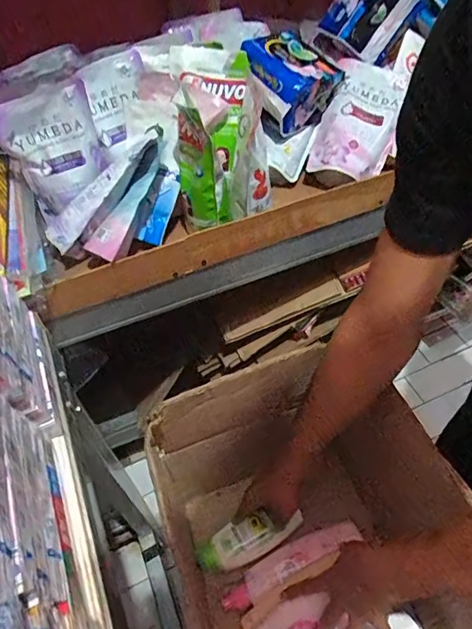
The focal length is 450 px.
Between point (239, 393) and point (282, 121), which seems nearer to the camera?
point (239, 393)

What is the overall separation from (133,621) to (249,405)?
0.736m

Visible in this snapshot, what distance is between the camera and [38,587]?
0.314 meters

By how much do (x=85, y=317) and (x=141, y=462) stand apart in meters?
0.768

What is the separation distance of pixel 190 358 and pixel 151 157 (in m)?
0.496

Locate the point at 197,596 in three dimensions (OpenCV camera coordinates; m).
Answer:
(-0.056, 0.404, 0.645)

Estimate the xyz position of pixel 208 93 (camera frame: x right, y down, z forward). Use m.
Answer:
(-0.040, -0.326, 0.663)

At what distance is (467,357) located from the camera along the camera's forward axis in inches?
54.65

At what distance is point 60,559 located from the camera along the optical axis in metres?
0.377

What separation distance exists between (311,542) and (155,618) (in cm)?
56.2

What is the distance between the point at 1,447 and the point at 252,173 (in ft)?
1.430

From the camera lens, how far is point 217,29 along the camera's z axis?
742 mm

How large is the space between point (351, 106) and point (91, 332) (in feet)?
1.757

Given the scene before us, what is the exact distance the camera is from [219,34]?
29.41 inches

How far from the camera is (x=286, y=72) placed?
662 millimetres

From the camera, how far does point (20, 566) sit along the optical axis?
0.967 feet

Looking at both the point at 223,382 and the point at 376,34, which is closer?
the point at 223,382

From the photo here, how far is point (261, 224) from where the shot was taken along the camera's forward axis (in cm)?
65.3

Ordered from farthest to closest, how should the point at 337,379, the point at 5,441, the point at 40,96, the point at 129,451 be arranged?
the point at 129,451, the point at 40,96, the point at 337,379, the point at 5,441

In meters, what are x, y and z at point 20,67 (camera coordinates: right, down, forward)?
(-0.306, -0.352, 0.641)

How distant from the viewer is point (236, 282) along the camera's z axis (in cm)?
71.4

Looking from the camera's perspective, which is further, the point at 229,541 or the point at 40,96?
the point at 229,541

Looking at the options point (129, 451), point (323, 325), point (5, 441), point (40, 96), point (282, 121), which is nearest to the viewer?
point (5, 441)
